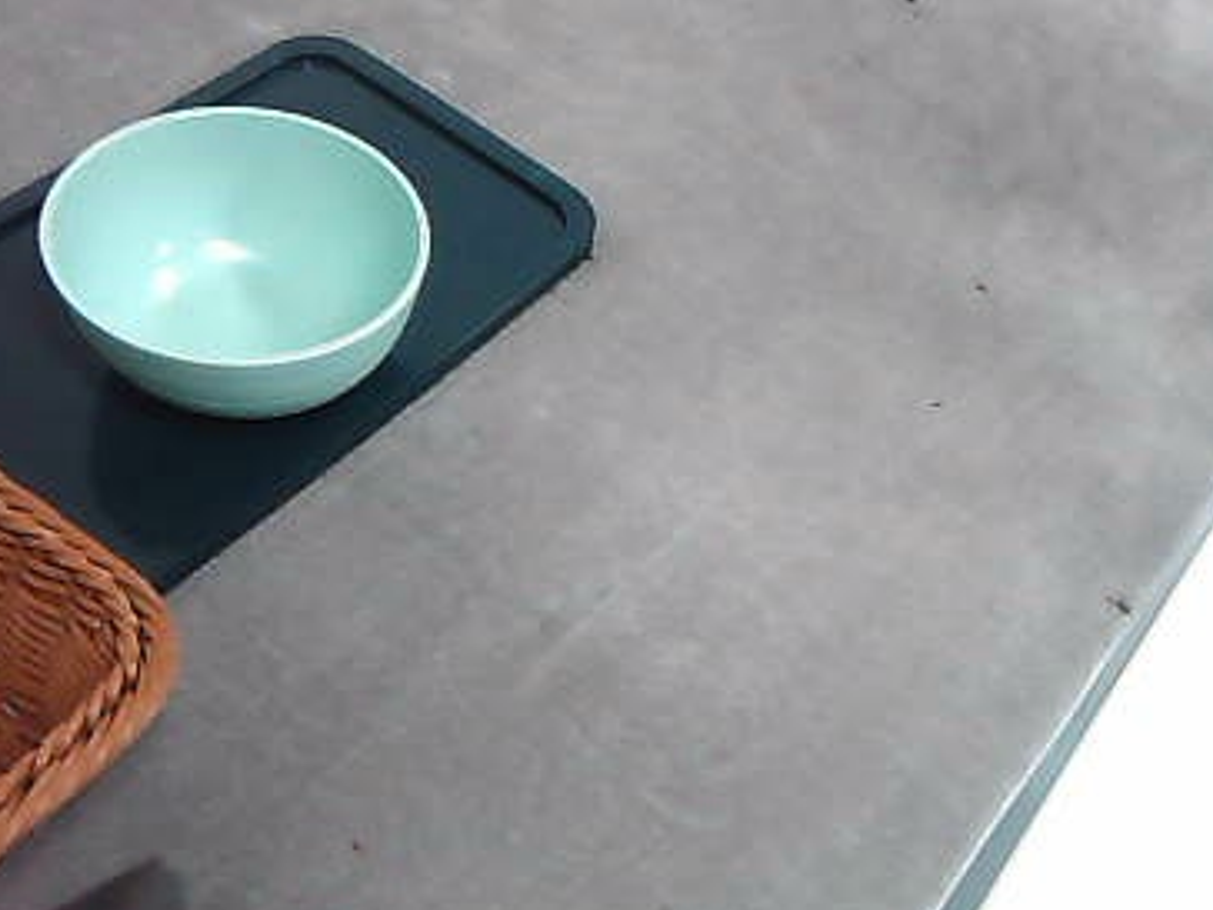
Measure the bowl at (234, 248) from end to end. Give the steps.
Real span: about 12.0 cm
Edge pixels: (44, 261), (424, 261)
Apparent span = 424 - 44 = 380 px
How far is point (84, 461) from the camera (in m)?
0.504
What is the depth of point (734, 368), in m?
0.590
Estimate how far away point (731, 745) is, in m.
0.489
